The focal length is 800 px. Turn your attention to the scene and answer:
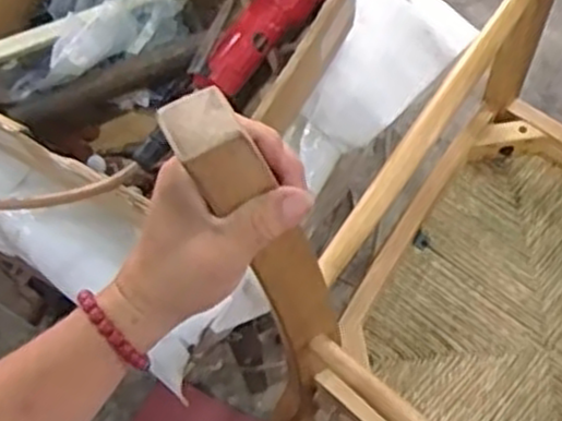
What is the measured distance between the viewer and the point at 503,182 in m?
0.94

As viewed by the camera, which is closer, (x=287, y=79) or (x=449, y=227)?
(x=287, y=79)

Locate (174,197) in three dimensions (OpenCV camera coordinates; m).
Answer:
(-0.055, -0.007, 0.418)

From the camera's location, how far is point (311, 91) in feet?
2.64

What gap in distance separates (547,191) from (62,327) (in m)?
0.67

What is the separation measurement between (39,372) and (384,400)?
33.9 centimetres

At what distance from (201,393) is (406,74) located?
2.510ft

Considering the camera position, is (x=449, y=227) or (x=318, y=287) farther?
(x=449, y=227)

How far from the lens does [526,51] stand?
2.732 feet

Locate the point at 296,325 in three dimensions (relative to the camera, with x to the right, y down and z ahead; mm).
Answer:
(13, 93, 645)

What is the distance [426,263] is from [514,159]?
6.80 inches

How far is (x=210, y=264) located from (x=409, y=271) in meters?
0.53

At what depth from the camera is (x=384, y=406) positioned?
679mm

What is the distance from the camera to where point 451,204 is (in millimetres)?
935

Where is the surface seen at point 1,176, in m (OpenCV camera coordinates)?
(-0.281, -0.035, 0.813)

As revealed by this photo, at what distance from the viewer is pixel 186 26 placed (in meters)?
0.81

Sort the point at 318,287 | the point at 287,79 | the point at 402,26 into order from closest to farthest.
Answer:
the point at 318,287 → the point at 287,79 → the point at 402,26

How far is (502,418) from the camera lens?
83.1 centimetres

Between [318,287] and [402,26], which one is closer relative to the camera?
[318,287]

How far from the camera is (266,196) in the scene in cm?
40.1

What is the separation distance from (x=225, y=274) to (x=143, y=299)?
50 mm

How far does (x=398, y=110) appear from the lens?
0.85 m

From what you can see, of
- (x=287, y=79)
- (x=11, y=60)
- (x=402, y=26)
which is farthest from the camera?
(x=402, y=26)
